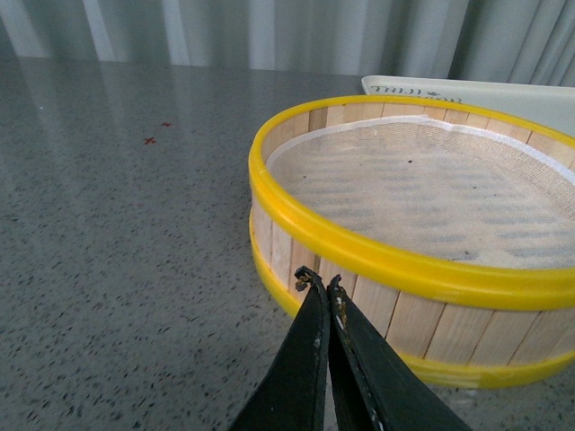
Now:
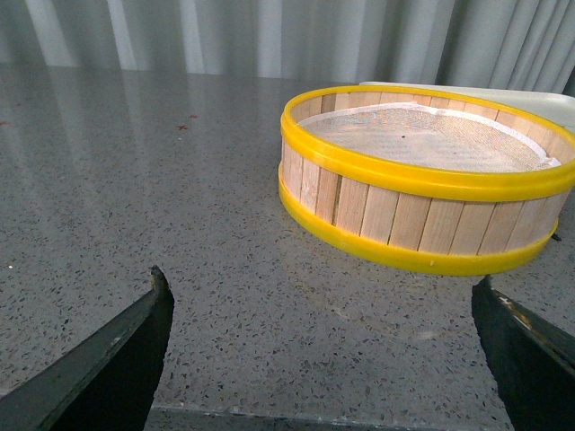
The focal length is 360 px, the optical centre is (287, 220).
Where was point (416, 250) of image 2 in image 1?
[422, 358]
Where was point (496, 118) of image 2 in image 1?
[528, 141]
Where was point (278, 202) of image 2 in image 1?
[247, 257]
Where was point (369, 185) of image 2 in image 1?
[357, 275]
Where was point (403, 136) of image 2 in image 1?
[410, 161]
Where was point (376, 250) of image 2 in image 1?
hidden
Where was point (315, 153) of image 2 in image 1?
[285, 218]
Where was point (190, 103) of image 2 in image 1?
[166, 105]
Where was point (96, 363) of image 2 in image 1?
on the gripper
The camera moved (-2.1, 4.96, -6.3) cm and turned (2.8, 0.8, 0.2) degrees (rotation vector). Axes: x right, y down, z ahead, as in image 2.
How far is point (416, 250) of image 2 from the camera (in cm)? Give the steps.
In image 1: (422, 358)
Lens distortion: small
Without the rotation = (422, 358) rotated by (-2.8, -0.8, -0.2) degrees = (419, 377)
Shift in y = 377 - 250 = 127 px
Pixels from centre = 377 - 220 = 157 px
Depth = (focal length · move down - pixels from centre · move ahead) / shift = (360 · 4.96 - 157 · (-6.3)) / 127 = (1785.6 - (-989.1)) / 127 = 2774.7 / 127 = 21.8 cm
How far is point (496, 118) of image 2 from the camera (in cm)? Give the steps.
In image 1: (528, 141)
Lens distortion: small
Without the rotation = (528, 141) rotated by (-2.8, -0.8, -0.2) degrees = (518, 159)
Shift in y = 159 - 118 = 41 px
Pixels from centre = 159 - 220 = -61 px
Depth = (focal length · move down - pixels from centre · move ahead) / shift = (360 · 4.96 - (-61) · (-6.3)) / 41 = (1785.6 - 384.3) / 41 = 1401.3 / 41 = 34.2 cm
